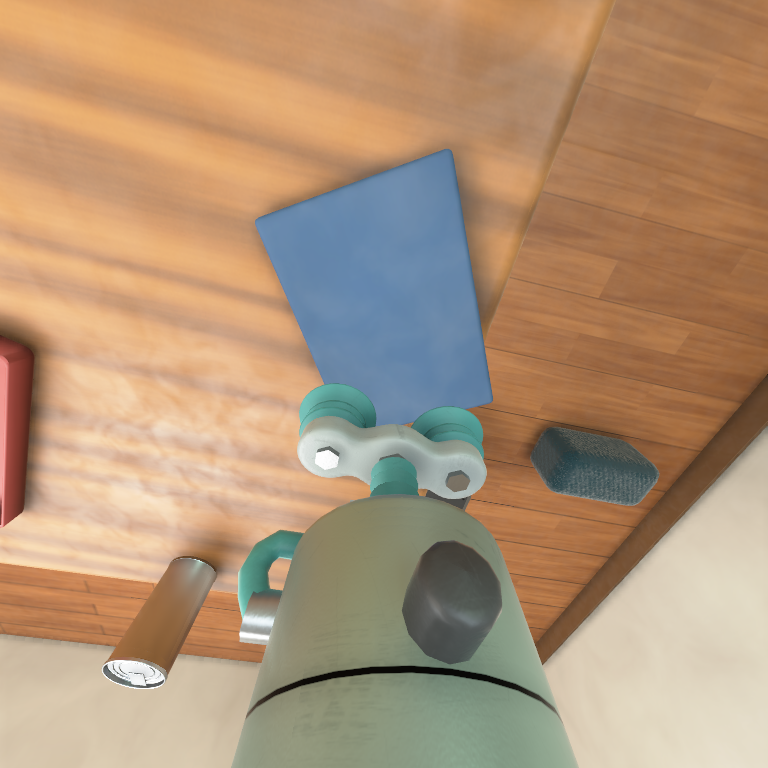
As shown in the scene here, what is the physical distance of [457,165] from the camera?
0.629 ft

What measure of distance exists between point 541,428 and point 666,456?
58.2cm

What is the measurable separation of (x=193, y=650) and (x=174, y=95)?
2.96 meters

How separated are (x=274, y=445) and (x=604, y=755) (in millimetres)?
2360

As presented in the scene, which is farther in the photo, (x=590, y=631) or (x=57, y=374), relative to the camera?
(x=590, y=631)

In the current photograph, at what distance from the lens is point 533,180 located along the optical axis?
0.20m

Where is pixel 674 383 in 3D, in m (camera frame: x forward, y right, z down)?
(1.144, 1.094, -0.002)

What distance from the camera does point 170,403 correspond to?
0.888ft

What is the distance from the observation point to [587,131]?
81.4 cm

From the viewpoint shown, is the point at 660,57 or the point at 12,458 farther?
the point at 660,57

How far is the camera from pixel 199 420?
0.913 ft

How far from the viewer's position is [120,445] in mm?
292

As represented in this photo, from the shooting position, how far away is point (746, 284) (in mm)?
985

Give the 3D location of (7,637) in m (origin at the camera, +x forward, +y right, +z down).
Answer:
(1.968, -2.438, 1.642)

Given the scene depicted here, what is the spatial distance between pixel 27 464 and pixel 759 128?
1.63 m

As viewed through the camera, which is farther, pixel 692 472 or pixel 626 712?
pixel 626 712

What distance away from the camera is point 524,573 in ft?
5.45

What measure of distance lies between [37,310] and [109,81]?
17.1 cm

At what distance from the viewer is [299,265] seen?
0.671 ft

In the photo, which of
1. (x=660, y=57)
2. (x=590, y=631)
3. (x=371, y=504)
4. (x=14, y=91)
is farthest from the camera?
(x=590, y=631)

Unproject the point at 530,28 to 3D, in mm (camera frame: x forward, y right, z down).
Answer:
(165, 79, -192)

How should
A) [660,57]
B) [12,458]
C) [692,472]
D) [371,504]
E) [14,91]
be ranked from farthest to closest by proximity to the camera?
[692,472] → [660,57] → [12,458] → [14,91] → [371,504]

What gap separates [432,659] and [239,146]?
255mm
